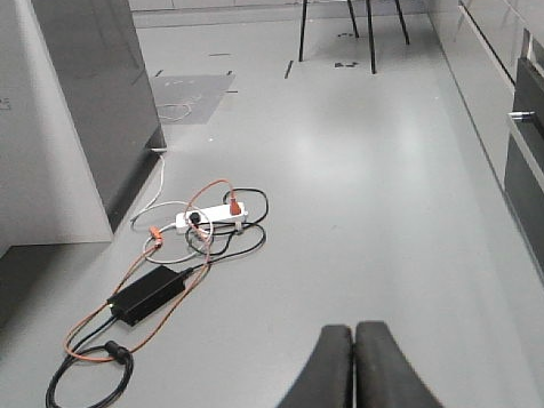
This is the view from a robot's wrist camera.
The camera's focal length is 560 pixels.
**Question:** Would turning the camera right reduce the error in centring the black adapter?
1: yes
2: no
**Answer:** 2

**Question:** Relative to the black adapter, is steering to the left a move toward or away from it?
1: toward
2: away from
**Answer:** 1

